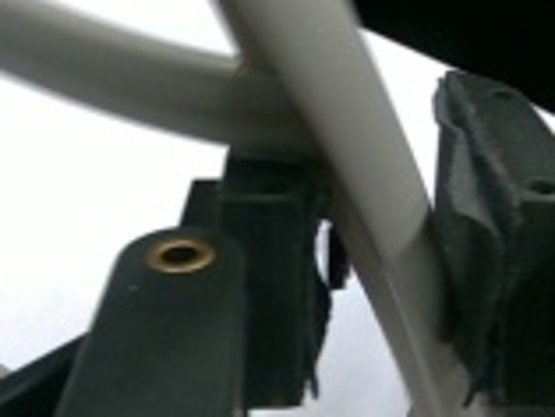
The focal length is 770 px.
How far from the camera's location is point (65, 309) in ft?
0.820

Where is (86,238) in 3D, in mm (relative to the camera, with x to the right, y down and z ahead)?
(-67, 10, 276)

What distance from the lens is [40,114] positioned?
0.324m

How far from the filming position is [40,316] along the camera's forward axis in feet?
0.808

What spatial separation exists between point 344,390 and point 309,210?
6.99 inches

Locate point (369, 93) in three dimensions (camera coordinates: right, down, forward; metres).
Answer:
(0.011, -0.013, 0.087)

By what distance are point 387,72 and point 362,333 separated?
0.192m

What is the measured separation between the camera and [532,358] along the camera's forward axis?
0.087 m

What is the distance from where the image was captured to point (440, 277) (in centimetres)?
9.7

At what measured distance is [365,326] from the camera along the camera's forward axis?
0.278 m

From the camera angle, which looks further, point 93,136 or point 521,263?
point 93,136

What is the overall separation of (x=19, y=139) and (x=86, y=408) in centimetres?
26.7

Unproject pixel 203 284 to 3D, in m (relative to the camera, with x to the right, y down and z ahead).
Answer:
(-0.007, 0.007, 0.074)

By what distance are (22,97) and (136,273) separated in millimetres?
278

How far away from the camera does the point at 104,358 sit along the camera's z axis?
65 millimetres

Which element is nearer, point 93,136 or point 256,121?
point 256,121

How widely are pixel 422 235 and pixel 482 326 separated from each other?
0.013 metres

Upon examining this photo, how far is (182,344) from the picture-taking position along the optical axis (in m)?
0.066

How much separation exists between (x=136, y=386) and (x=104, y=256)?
216mm

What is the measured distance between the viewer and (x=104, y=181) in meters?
0.302
